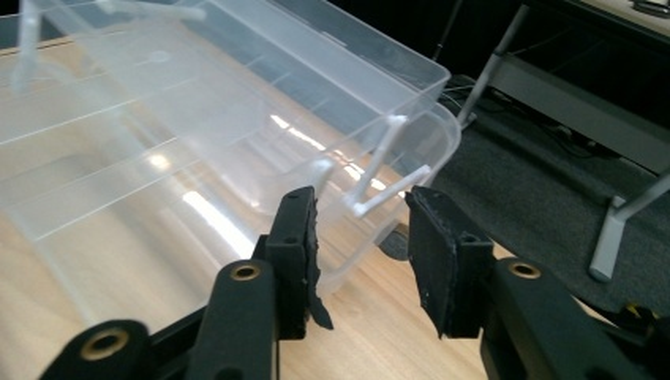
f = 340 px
the surface at column 335, row 285 z distance from camera (mm): 322
the surface at column 97, row 159 z distance from camera (mm): 361
the surface at column 598, row 301 z distance from camera (mm): 1168
the surface at column 582, row 129 z distance from camera (mm): 1364
the surface at column 552, row 174 z distance from camera (mm): 1554
the surface at column 593, row 89 z distance from camera (mm): 1513
